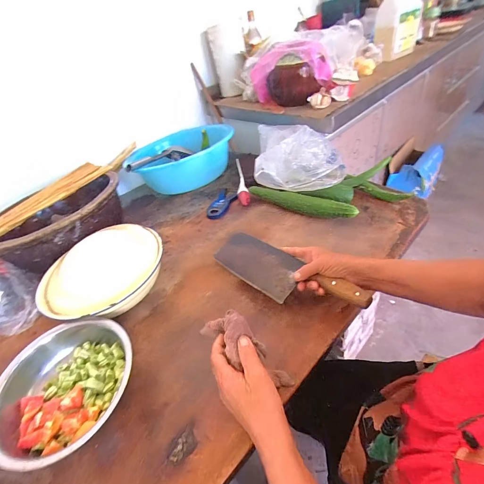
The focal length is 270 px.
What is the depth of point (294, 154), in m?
0.741
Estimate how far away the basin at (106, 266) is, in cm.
58.3
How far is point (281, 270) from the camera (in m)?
0.504
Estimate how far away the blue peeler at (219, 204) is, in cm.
80.2
